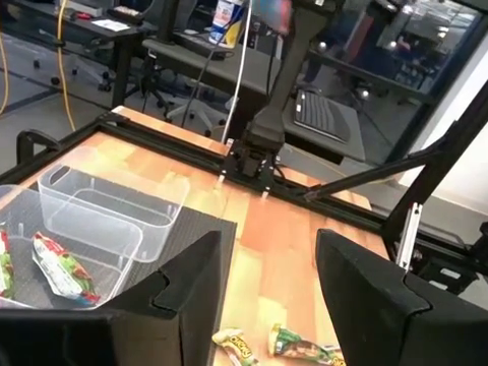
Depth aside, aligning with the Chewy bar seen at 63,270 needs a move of 21.0 centimeters to the left and 17.2 centimeters down.
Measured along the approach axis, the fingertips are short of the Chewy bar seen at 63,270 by 23.4 centimeters.
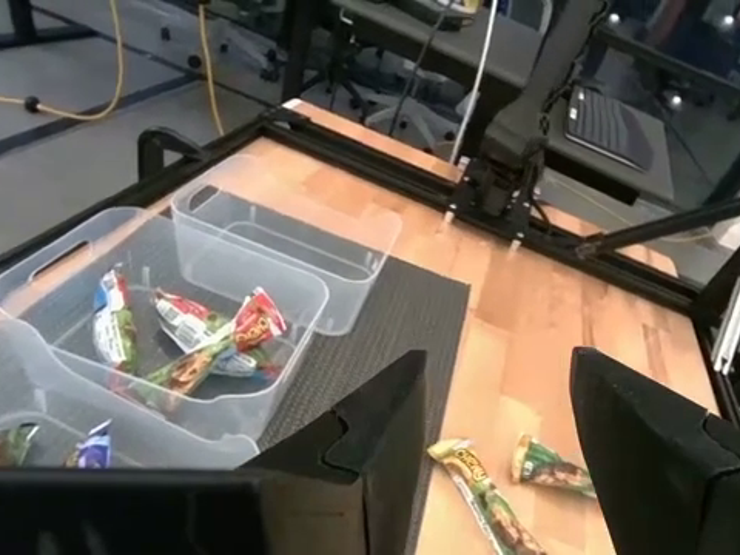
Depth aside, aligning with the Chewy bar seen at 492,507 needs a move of 3.0 centimeters to the right and 24.9 centimeters down.
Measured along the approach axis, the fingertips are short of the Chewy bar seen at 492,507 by 21.4 centimeters.
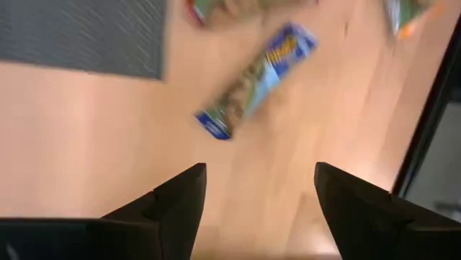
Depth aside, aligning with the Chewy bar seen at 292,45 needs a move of 4.5 centimeters to the right and 5.7 centimeters up.
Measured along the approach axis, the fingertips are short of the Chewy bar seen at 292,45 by 13.4 centimeters.
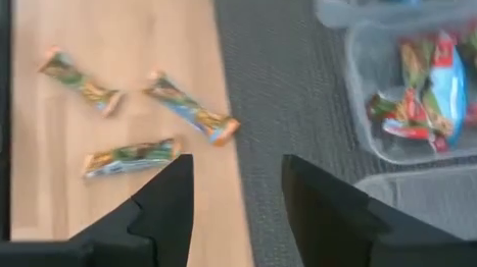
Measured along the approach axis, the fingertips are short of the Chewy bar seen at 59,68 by 34.6 centimeters.
